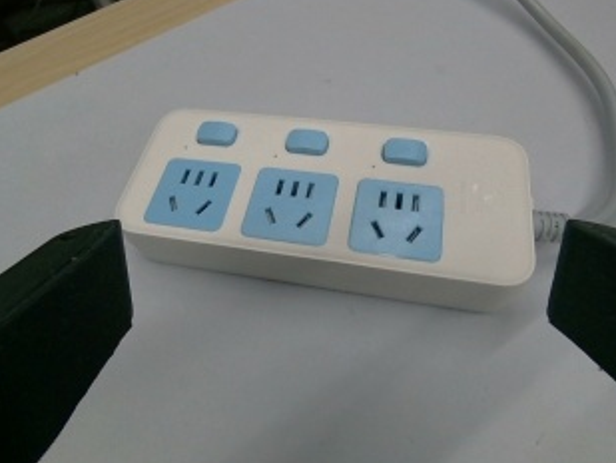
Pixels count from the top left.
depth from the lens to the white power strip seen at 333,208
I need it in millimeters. 172 mm
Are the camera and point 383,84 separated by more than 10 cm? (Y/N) Y
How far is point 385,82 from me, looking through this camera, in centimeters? 24.9 cm
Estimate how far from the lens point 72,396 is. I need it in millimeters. 72 mm
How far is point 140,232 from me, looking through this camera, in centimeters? 17.6 cm
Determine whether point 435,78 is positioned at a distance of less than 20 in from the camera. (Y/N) Y
